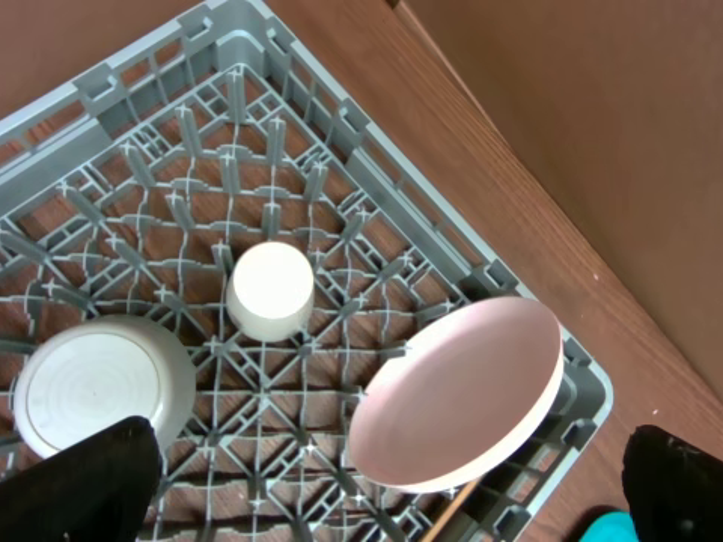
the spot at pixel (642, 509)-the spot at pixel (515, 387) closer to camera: the spot at pixel (642, 509)
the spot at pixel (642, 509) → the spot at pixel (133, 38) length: 56.2 cm
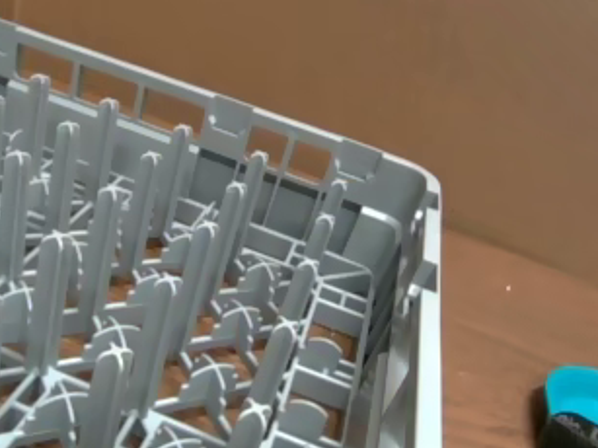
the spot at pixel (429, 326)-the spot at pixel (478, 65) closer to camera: the spot at pixel (429, 326)
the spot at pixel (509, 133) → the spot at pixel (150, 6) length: 37.2 cm
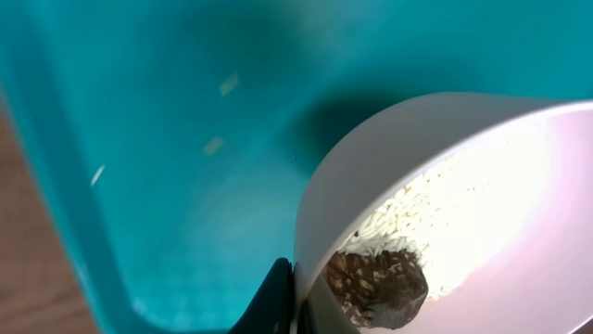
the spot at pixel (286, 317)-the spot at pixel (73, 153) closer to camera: the spot at pixel (286, 317)
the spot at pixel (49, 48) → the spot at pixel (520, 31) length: 22.1 cm
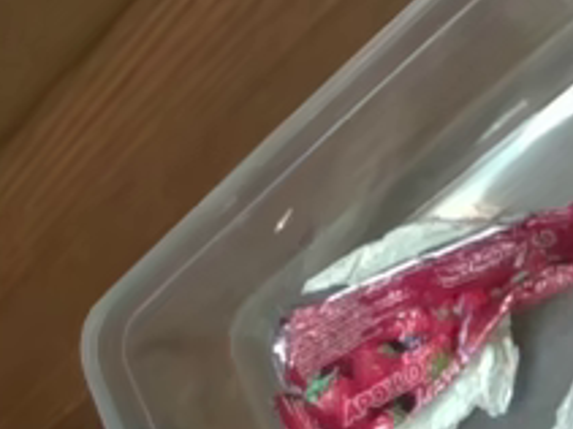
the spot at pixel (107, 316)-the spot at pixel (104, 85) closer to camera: the spot at pixel (107, 316)
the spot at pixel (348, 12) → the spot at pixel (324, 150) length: 11.5 cm
